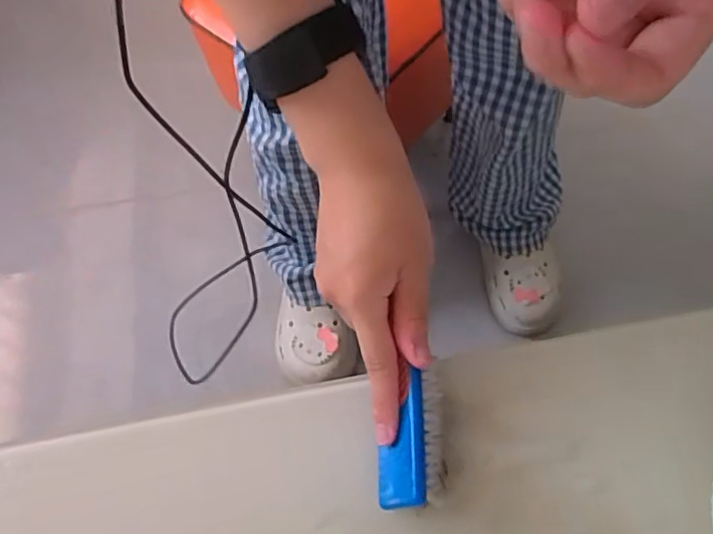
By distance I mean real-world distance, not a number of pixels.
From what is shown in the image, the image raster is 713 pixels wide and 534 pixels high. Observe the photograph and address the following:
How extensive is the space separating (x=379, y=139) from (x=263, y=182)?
36.9cm

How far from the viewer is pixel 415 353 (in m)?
0.310

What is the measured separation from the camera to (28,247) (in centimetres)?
199.8

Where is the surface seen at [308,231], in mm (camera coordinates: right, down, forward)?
(-51, -42, 717)

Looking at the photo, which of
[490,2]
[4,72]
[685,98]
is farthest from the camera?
[4,72]

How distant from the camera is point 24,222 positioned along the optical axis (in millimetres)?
1991

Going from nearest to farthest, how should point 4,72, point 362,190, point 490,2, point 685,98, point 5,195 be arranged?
point 362,190 < point 490,2 < point 685,98 < point 4,72 < point 5,195

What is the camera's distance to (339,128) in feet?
0.991

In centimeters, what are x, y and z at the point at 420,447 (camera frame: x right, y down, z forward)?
(3.4, 9.2, 30.1)

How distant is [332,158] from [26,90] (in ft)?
5.955

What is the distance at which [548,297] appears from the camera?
782mm

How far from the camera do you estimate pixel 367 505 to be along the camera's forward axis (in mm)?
319

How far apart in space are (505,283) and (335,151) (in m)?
0.538

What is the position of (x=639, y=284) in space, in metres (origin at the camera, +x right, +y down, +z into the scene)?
(0.514, 0.032, 1.011)

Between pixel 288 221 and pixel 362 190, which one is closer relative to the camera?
pixel 362 190

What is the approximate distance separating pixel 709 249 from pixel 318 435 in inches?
34.50

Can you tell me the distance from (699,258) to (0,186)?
1879mm

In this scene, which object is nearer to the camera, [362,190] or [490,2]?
[362,190]

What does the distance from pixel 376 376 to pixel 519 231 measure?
0.525 m

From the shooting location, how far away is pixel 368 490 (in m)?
0.321

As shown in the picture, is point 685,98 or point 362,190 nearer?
point 362,190

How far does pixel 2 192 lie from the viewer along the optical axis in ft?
6.276

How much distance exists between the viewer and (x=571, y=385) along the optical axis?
341mm
